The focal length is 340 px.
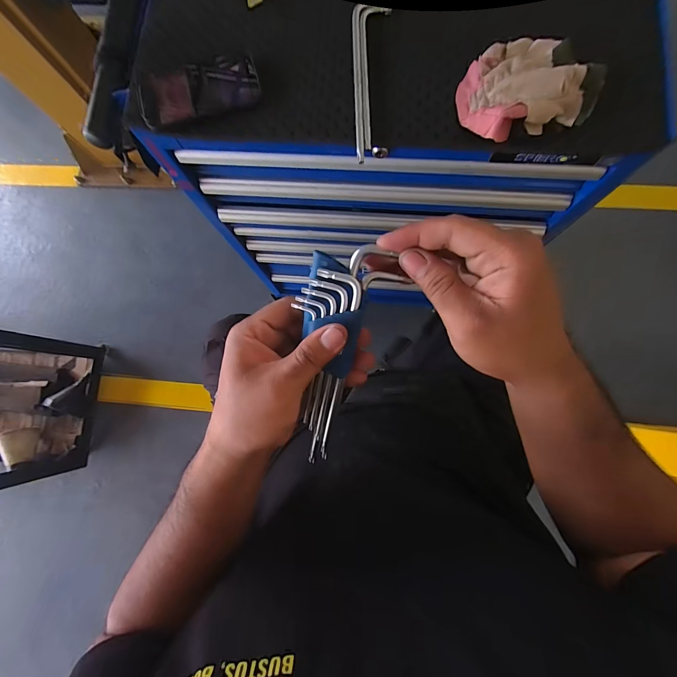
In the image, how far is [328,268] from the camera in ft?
0.749

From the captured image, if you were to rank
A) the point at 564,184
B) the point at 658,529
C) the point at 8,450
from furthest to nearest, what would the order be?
the point at 8,450 → the point at 564,184 → the point at 658,529

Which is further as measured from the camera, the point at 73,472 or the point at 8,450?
the point at 73,472

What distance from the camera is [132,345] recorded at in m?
1.597

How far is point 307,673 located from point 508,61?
61.3 cm

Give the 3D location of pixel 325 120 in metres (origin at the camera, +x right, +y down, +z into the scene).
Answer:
(-0.017, -0.280, 0.436)

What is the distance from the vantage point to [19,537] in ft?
4.652

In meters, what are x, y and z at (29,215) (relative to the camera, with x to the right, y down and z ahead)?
(-1.521, -0.602, 1.669)

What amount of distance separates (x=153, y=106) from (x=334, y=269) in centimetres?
40.4

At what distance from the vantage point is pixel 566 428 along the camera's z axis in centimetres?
23.9

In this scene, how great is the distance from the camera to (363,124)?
1.390 feet

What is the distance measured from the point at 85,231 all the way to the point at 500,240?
1.944 metres

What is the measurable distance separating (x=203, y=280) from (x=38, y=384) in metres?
0.772

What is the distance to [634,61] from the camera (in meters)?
0.408

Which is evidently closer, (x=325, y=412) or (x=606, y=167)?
(x=325, y=412)

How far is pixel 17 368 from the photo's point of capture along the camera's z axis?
1.329 metres

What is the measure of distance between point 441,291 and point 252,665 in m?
0.235

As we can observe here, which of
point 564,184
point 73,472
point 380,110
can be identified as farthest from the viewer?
point 73,472

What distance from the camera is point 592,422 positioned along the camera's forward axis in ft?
0.753

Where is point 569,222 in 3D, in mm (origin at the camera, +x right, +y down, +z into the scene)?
(383, -193, 564)

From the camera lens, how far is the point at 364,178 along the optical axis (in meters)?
0.599

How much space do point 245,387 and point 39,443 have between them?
1.558 metres

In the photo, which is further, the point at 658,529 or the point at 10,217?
the point at 10,217
